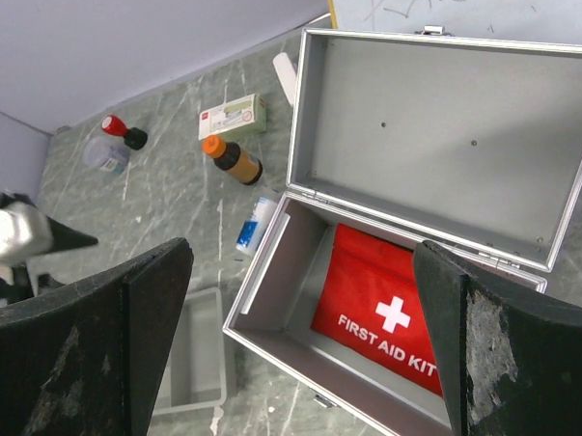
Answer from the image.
### Please say distance from gripper finger tip until the case located at column 451, row 141. Report lengths in centimetres. Digits only.
23.5

